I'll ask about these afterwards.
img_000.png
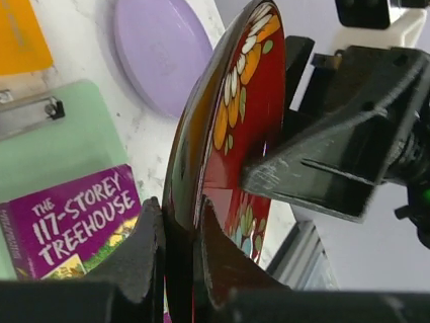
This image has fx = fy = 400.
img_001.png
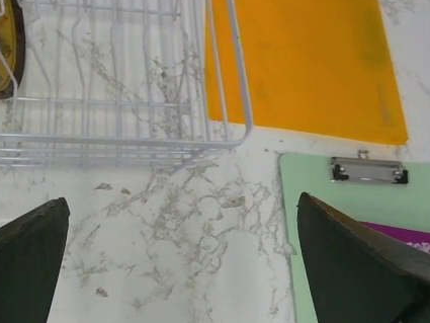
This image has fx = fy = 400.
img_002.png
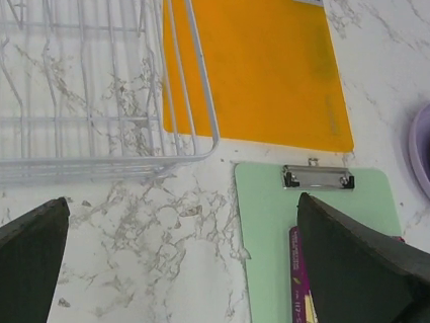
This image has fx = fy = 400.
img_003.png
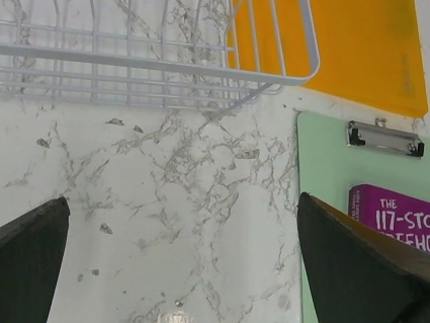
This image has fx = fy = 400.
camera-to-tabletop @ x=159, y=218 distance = 327 mm.
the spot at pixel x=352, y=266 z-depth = 101 mm.
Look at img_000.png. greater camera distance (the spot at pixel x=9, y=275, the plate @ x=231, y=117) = The spot at pixel x=9, y=275.
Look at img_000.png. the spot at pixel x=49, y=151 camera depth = 351 mm.
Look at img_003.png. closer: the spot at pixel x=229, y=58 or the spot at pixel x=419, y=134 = The spot at pixel x=229, y=58.
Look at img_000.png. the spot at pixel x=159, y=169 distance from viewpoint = 477 mm.
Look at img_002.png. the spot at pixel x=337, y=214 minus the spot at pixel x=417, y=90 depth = -499 mm.
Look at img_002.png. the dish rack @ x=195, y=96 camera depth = 459 mm.
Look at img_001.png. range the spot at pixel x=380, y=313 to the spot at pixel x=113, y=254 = 282 mm.
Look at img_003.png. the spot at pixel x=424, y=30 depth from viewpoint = 531 mm.
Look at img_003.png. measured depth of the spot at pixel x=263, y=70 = 410 mm.
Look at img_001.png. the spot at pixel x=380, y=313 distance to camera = 88 mm.
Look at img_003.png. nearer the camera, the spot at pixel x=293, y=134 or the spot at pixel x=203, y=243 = The spot at pixel x=203, y=243.
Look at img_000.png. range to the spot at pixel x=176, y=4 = 556 mm.
